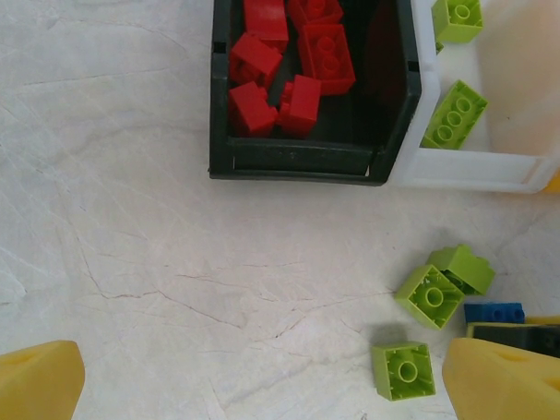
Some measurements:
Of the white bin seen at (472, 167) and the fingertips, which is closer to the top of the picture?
the white bin seen at (472, 167)
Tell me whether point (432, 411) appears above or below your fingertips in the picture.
below
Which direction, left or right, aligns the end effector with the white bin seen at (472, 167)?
right
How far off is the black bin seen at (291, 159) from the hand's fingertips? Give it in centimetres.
~15.9 cm
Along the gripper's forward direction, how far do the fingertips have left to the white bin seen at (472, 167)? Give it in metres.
~0.170 m
